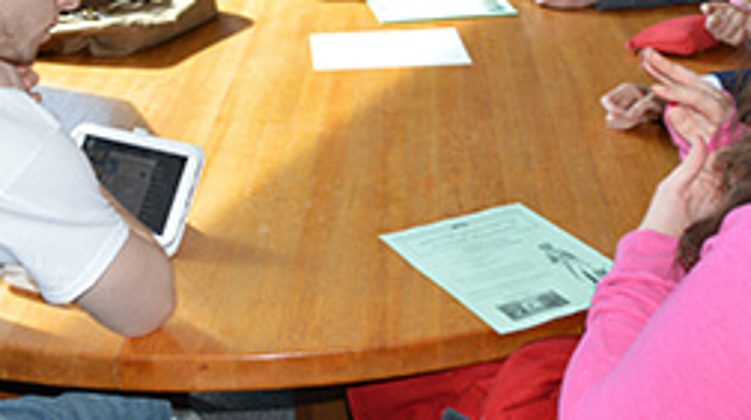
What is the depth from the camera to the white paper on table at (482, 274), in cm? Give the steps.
Edge pixels: (380, 236), (611, 266)
Physical size across the view: about 30.6 cm
Size in pixels = sqrt((611 - 380)^2 + (266 - 236)^2) = 233 px
Focal length: about 1160 px
Depth = focal length * physical size / size in pixels = 1160 * 30.6 / 233 = 152.3 cm
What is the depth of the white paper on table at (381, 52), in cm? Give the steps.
Edge pixels: (309, 54), (466, 47)
Physical size across the view: about 31.3 cm
Size in pixels = sqrt((466 - 309)^2 + (54 - 47)^2) = 157 px
Depth = focal length * physical size / size in pixels = 1160 * 31.3 / 157 = 231.3 cm
